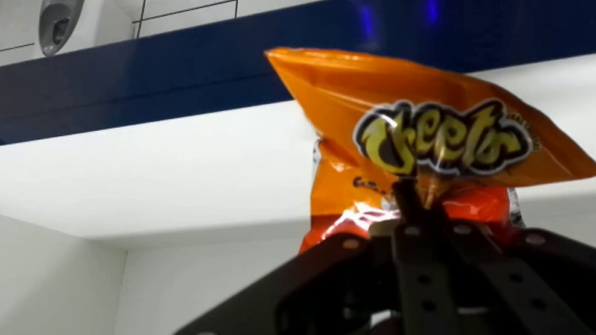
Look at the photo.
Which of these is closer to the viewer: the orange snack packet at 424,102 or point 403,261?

Point 403,261.

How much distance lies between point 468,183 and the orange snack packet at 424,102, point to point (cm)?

3.2 centimetres.

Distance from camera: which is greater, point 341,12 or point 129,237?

Point 129,237.

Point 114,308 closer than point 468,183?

No.

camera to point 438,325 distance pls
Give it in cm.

8.0 centimetres.

